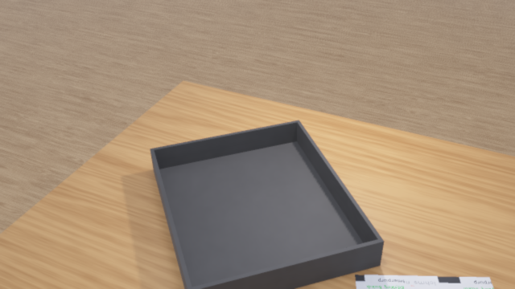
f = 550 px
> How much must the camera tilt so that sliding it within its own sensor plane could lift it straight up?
36°
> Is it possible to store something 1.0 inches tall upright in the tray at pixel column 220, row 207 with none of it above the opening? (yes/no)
Yes
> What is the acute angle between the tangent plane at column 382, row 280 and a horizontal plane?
0°
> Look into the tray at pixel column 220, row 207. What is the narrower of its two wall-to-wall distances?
11.7 inches
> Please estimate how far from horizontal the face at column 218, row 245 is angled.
0°
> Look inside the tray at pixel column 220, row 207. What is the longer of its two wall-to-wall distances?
13.9 inches
